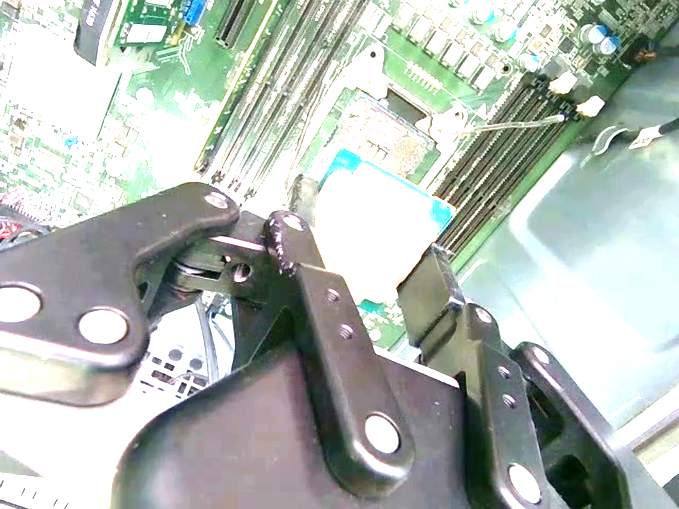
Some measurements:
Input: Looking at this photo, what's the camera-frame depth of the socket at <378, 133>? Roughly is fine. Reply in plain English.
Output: The camera is 23 cm from the socket at <378, 133>.
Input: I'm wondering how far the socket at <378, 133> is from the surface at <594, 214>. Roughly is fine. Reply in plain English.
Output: They're about 12 cm apart.
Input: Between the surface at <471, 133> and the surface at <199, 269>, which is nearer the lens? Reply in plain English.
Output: The surface at <199, 269> is closest.
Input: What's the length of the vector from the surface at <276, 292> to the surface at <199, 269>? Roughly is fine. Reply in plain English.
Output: My estimate is 2 cm.
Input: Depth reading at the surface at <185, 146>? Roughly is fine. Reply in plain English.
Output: Looks like 24 cm.
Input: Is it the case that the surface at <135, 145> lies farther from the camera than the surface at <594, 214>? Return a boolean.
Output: true
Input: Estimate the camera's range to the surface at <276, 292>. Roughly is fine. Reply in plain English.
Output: 9 cm or so.
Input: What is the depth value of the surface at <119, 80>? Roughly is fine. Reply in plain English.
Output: Estimated at 22 cm.
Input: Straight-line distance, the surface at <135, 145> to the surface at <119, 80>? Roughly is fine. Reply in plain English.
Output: Just about 4 cm.
